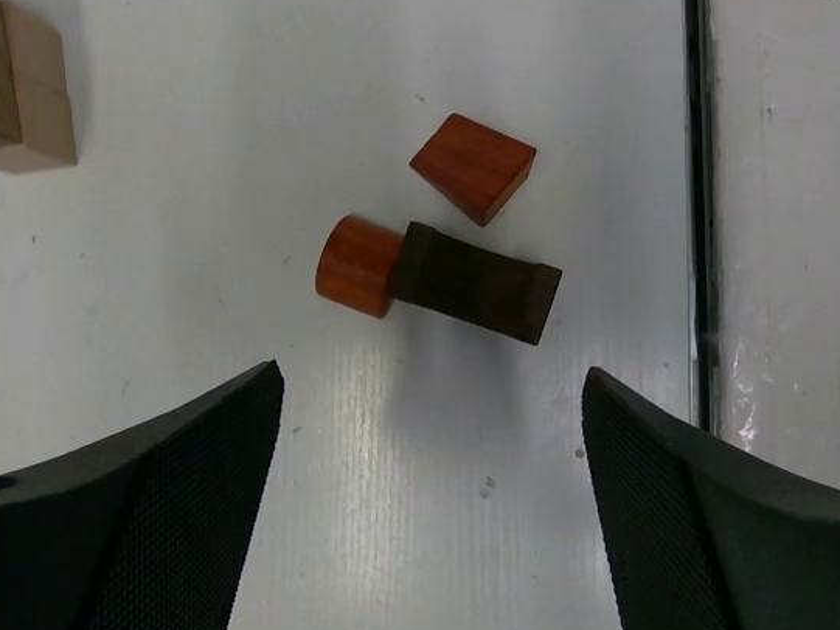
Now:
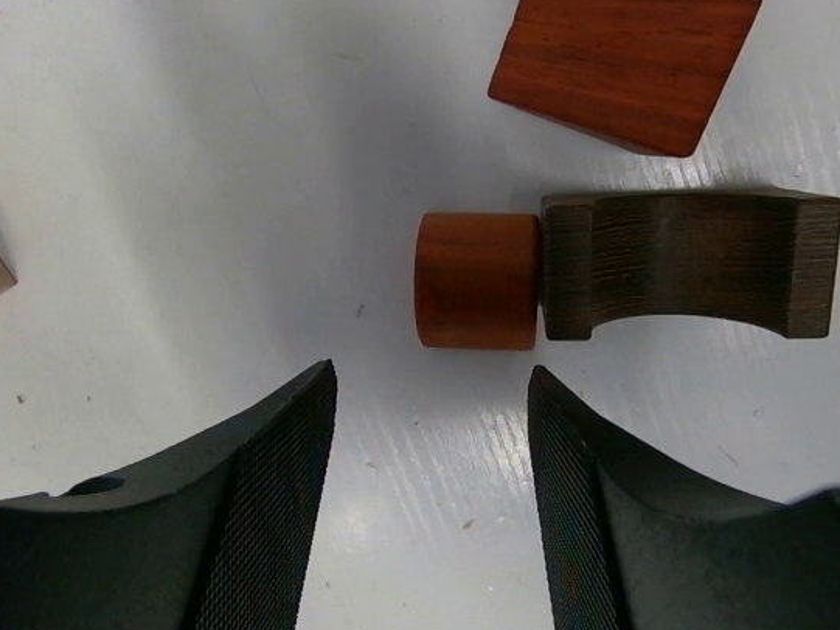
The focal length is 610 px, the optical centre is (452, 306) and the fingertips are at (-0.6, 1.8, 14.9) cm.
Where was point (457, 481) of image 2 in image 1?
[301, 396]
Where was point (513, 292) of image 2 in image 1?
[376, 277]
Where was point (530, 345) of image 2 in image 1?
[380, 315]
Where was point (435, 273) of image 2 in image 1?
[338, 247]
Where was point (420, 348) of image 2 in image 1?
[314, 294]
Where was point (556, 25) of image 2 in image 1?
[454, 139]
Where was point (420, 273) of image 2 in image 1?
[329, 244]
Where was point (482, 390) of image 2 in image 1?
[343, 336]
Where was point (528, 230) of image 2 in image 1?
[398, 244]
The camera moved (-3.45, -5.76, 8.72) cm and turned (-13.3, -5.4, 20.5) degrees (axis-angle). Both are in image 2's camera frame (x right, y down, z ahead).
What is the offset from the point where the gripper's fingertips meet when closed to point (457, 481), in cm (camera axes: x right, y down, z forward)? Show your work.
Match in image 1: (301, 396)
Lens distortion: small
Corrected for the turn = (301, 396) rotated by (13.3, 5.4, -20.5) degrees = (377, 292)
Shift in y = 292 − 481 = -189 px
Pixels from centre = 292 − 306 = -14 px
Depth = (focal length × move down − pixels from centre × move ahead) ÷ shift = (610 × (-5.76) − (-14) × 8.72) ÷ (-189) = (-3513.6 − (-122.08)) ÷ (-189) = -3391.52 ÷ (-189) = 17.9 cm
Right of the camera = (x − centre x) × depth ÷ focal length = (457 − 452) × 17.9 ÷ 610 = 0.1 cm
Down from the camera = (y − centre y) × depth ÷ focal length = (481 − 306) × 17.9 ÷ 610 = 5.1 cm
From the fingertips = (right, down, depth) − fingertips = (0.1, 5.1, 17.9) − (-0.6, 1.8, 14.9) = (0.7, 3.3, 3.0) cm
Between the fingers? no
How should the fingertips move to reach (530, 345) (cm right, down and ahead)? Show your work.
Match in image 1: (380, 315)
Lens distortion: small
Corrected for the turn = (380, 315) rotated by (13.3, 5.4, -20.5) degrees = (418, 190)
Shift in y = 190 − 345 = -155 px
Pixels from centre = 190 − 306 = -116 px
Depth = (focal length × move down − pixels from centre × move ahead) ÷ shift = (610 × (-5.76) − (-116) × 8.72) ÷ (-155) = (-3513.6 − (-1011.52)) ÷ (-155) = -2502.08 ÷ (-155) = 16.1 cm
Right of the camera = (x − centre x) × depth ÷ focal length = (530 − 452) × 16.1 ÷ 610 = 2.1 cm
Down from the camera = (y − centre y) × depth ÷ focal length = (345 − 306) × 16.1 ÷ 610 = 1.0 cm
From the fingertips = (right, down, depth) − fingertips = (2.1, 1.0, 16.1) − (-0.6, 1.8, 14.9) = (2.7, -0.8, 1.2) cm
Between the fingers? maybe
